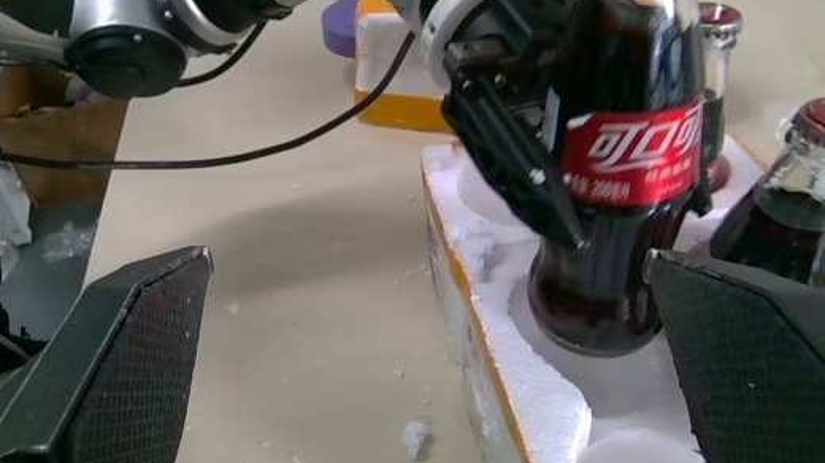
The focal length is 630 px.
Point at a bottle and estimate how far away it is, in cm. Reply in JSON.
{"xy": [622, 121], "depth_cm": 19.8}
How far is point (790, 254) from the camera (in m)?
0.243
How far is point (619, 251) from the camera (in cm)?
22.6
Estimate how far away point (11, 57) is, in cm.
33.5
